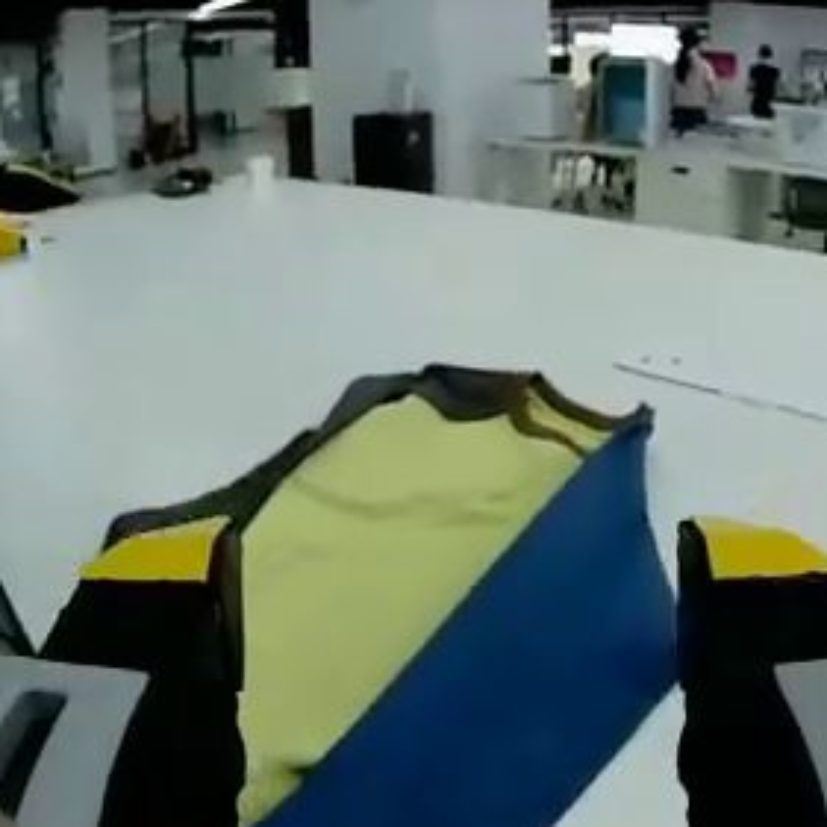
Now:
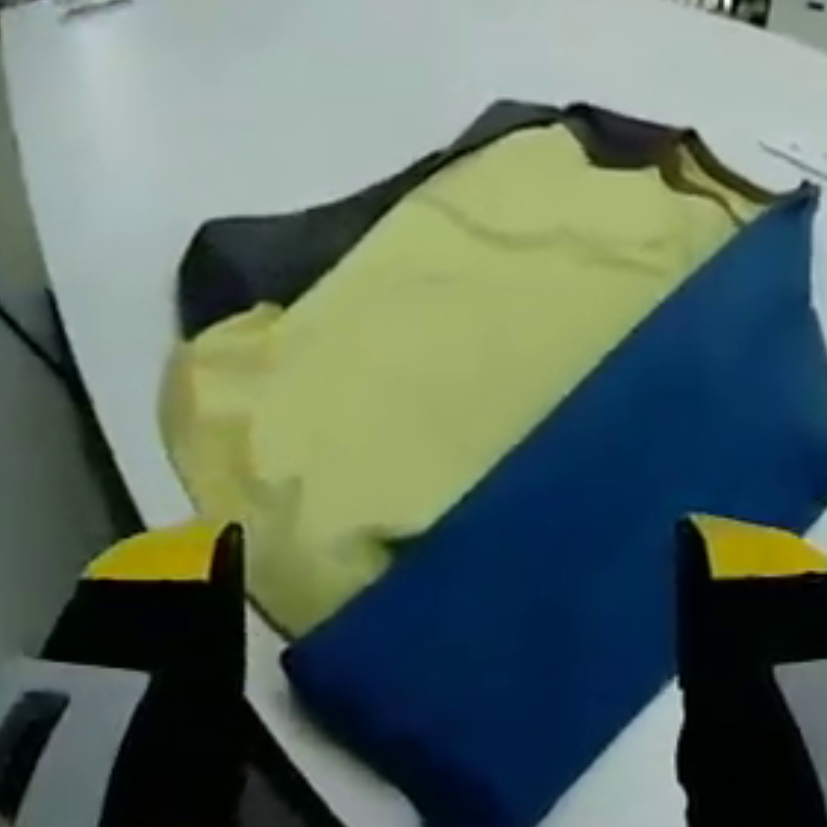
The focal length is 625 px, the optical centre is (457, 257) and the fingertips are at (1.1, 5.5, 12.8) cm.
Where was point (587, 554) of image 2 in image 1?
[456, 758]
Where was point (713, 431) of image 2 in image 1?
[557, 652]
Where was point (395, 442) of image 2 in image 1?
[294, 693]
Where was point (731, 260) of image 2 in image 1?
[573, 494]
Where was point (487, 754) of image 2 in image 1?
out of view
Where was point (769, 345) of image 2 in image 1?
[607, 568]
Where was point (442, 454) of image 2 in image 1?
[331, 698]
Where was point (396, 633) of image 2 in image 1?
[316, 823]
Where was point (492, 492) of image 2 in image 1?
[382, 713]
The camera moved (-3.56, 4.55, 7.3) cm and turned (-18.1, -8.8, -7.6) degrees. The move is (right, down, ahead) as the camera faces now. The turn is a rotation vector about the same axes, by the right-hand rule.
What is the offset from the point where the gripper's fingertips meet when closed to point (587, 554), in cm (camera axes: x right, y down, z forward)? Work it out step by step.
In image 1: (456, 758)
Lens distortion: too large to triangulate
Depth ~ 19.7 cm
Right of the camera ~ 4.5 cm
Down from the camera ~ 10.4 cm
From the fingertips = (right, down, depth) - fingertips = (4.5, 10.4, 19.7) - (1.1, 5.5, 12.8) = (3.4, 4.9, 6.9) cm
If I closed now, would that point be between the fingertips? no
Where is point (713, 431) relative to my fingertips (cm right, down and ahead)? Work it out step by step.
In image 1: (557, 652)
Lens distortion: too large to triangulate
Depth ~ 24.3 cm
Right of the camera ~ 10.9 cm
Down from the camera ~ 7.4 cm
From the fingertips = (right, down, depth) - fingertips = (10.9, 7.4, 24.3) - (1.1, 5.5, 12.8) = (9.8, 1.9, 11.5) cm
If I closed now, would that point be between the fingertips? no
